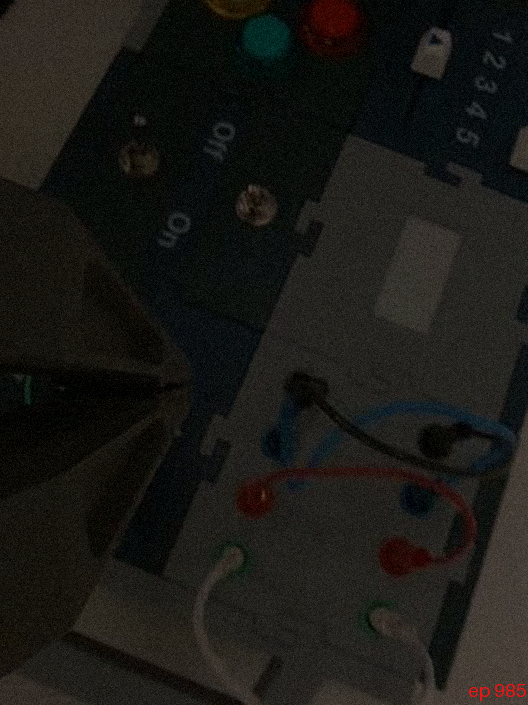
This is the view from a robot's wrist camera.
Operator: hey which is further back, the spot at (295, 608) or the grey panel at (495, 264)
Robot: The grey panel at (495, 264).
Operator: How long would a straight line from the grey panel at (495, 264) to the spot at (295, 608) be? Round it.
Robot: 6 inches.
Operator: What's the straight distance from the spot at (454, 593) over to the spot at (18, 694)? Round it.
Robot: 7 inches.
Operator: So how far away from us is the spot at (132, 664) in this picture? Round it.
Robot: 10 inches.
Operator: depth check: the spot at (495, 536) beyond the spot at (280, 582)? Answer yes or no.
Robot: Yes.
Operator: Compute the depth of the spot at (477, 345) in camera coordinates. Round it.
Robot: 11 inches.
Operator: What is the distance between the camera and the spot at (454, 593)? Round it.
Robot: 10 inches.
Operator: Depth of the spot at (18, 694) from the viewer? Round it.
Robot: 10 inches.
